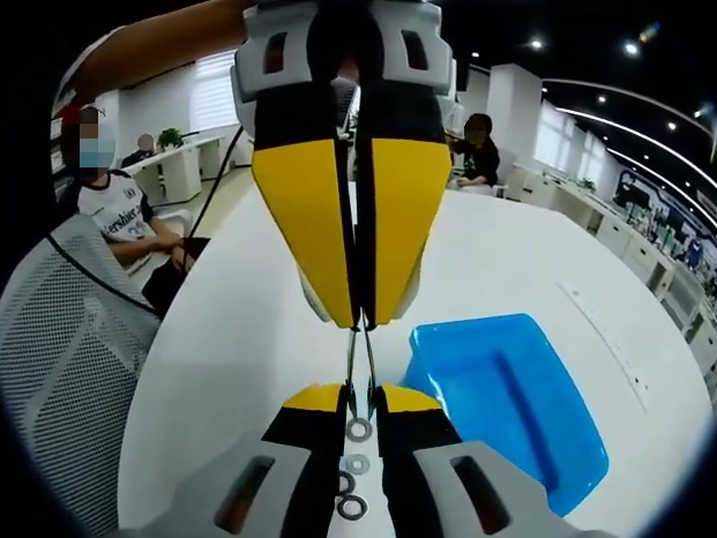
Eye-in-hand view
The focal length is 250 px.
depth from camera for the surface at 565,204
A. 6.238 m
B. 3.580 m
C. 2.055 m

C.

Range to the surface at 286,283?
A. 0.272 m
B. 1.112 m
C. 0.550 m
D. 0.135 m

A.

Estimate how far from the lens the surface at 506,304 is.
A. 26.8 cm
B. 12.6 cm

A.

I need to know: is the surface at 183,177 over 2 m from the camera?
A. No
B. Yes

B.

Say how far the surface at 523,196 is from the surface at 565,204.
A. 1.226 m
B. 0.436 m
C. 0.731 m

A.

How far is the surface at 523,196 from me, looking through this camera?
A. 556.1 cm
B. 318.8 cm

B.

